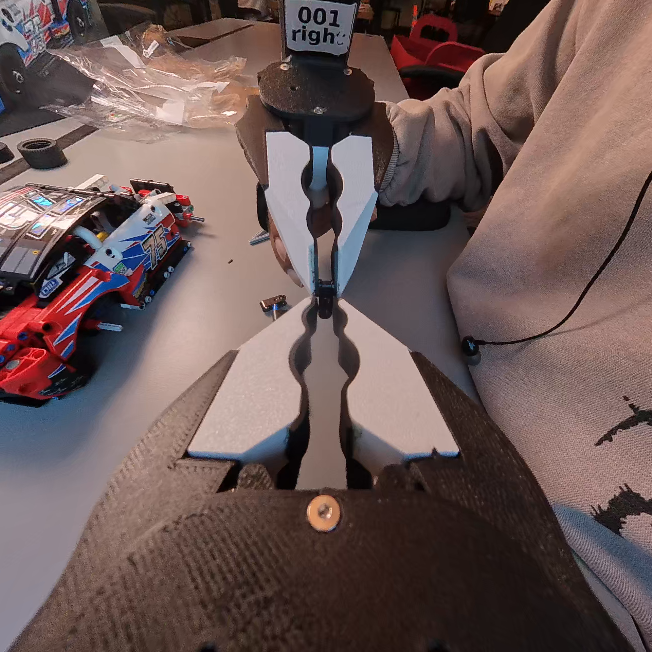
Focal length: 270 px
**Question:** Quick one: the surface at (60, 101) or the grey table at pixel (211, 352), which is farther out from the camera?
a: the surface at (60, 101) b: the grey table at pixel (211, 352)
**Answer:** a

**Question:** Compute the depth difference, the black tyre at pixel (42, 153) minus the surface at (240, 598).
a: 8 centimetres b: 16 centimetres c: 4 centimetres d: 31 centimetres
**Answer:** d

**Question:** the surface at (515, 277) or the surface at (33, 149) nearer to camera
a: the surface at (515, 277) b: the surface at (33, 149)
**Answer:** a

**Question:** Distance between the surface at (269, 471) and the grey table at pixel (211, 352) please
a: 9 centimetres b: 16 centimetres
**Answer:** b

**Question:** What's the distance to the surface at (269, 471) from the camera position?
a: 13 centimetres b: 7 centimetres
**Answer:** b

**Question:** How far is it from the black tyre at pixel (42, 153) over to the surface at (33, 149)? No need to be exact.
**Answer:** 1 centimetre

